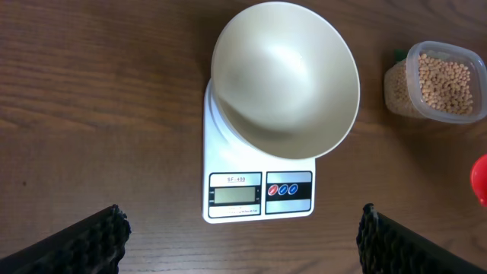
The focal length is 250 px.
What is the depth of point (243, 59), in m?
0.297
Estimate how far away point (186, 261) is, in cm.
29.7
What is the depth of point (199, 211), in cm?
30.8
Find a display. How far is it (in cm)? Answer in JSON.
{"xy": [229, 194], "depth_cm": 30.4}
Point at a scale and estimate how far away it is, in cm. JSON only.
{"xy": [257, 183], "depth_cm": 31.5}
